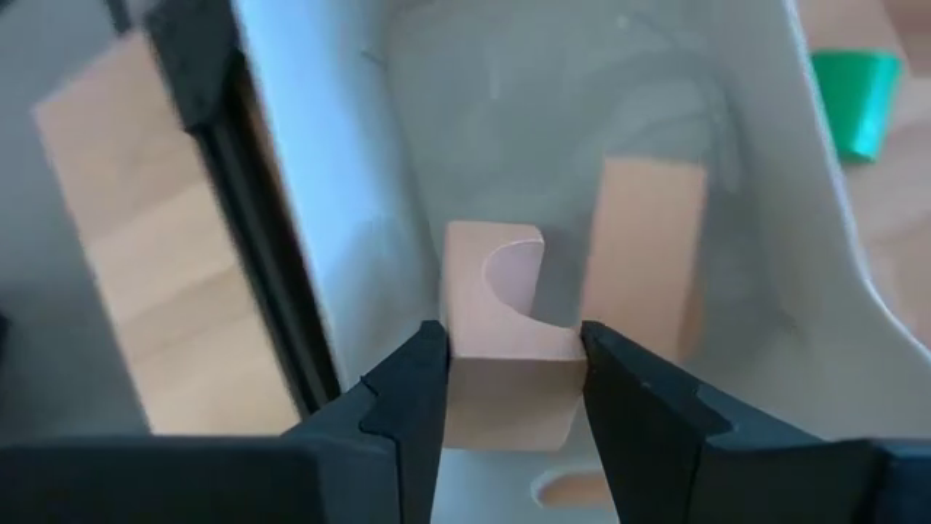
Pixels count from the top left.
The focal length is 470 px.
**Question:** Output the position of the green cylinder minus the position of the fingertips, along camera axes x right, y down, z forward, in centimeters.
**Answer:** 11.2, -8.0, 3.6

